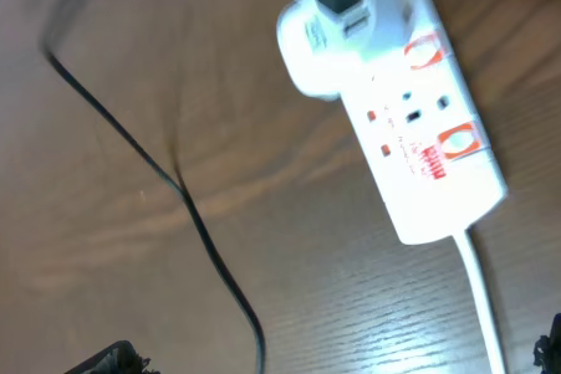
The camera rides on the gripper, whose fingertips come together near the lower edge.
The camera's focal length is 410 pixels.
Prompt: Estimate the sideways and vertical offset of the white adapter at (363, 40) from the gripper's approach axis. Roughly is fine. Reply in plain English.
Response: The gripper should go 17 millimeters right and 66 millimeters up.

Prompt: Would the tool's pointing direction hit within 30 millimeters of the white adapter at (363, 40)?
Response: no

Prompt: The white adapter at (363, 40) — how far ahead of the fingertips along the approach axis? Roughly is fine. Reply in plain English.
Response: I'd say 149 millimeters.

